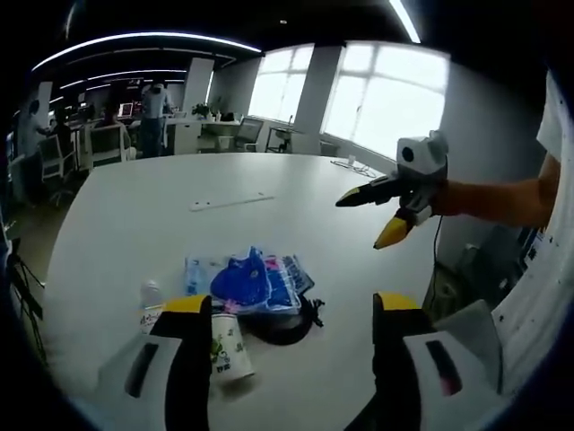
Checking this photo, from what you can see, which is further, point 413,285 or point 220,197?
point 220,197

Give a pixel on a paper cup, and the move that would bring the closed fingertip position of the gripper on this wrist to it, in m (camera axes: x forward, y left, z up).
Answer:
[229, 350], offset (0.039, 0.069, -0.103)

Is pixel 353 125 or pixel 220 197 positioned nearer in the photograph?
pixel 220 197

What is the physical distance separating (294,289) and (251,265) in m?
0.086

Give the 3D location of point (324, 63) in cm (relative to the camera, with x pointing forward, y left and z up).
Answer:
(250.5, -55.5, 263.0)

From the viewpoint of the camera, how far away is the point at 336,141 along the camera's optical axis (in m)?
2.767

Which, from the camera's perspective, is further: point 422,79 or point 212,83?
point 212,83

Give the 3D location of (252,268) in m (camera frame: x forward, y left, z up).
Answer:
(0.310, 0.068, -0.092)

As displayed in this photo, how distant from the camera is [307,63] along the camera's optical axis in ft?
9.188

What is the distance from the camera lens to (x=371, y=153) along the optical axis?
2413 mm

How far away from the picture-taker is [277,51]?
320.1 cm

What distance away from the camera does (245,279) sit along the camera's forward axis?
29.3cm

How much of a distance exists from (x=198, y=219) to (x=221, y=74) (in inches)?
274.30

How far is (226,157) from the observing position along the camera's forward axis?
1007 mm

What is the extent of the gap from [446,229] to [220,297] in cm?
253.2

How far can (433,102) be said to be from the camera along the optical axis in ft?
5.209

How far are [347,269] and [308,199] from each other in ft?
1.198

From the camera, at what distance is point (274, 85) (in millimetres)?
3474
